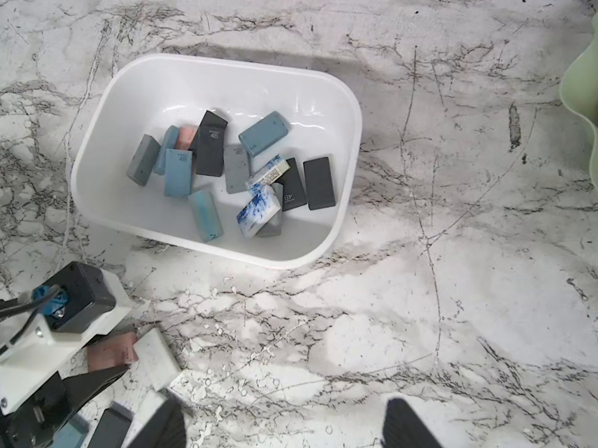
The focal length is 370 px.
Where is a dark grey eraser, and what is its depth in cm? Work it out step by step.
Pixel: (145, 157)
Endpoints: (134, 181), (154, 139)
Span in pixels = √((154 - 134)² + (181 - 139)²) = 47 px
Physical span ≈ 4.6 cm
Depth = focal length × physical span / span in pixels = 370 × 4.6 / 47 = 36.2 cm
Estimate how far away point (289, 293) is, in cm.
33.3
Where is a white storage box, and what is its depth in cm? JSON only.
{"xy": [163, 92], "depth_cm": 38.7}
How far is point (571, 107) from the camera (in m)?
0.286
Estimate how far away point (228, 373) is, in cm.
32.1
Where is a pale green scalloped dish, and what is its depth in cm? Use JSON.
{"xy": [587, 87], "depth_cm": 29.9}
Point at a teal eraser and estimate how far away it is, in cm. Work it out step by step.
Pixel: (268, 130)
Endpoints: (245, 146), (284, 120)
Span in pixels = √((284 - 245)² + (146 - 120)²) = 47 px
Physical span ≈ 4.7 cm
Depth = focal length × physical span / span in pixels = 370 × 4.7 / 47 = 37.0 cm
